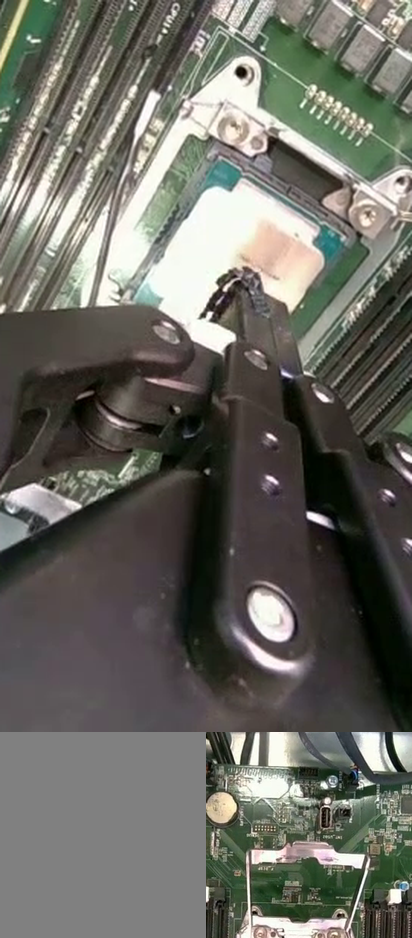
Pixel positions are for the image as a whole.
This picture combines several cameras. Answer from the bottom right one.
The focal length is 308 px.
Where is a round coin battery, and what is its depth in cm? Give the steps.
Location: (222, 808)
Opposite edges: (210, 795), (233, 823)
Size in the image = sqrt((233 - 210)^2 + (823 - 795)^2) = 36 px
Physical size: about 2.3 cm
Depth = focal length * physical size / size in the image = 308 * 2.3 / 36 = 19.7 cm
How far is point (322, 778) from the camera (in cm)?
20.2
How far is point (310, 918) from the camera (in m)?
0.20
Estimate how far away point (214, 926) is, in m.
0.20
